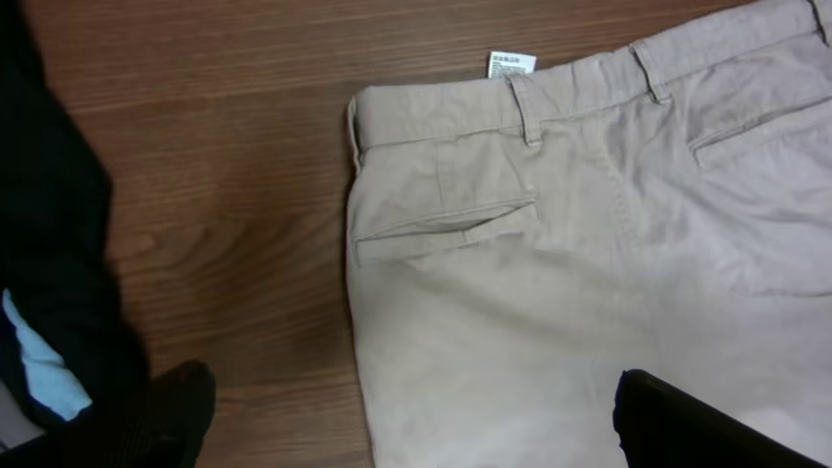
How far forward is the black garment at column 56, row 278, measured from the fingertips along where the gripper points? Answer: 153mm along the approach axis.
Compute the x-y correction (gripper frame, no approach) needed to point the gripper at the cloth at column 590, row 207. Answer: The gripper should go 139mm right and 56mm down.
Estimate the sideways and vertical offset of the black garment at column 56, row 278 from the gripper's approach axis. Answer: The gripper should go 228mm left and 68mm down.
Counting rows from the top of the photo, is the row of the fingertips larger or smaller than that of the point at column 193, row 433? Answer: The row number is smaller for the fingertips.
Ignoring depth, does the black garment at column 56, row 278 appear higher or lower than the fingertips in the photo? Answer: The black garment at column 56, row 278 is higher in the photo.
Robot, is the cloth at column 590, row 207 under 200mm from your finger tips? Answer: No
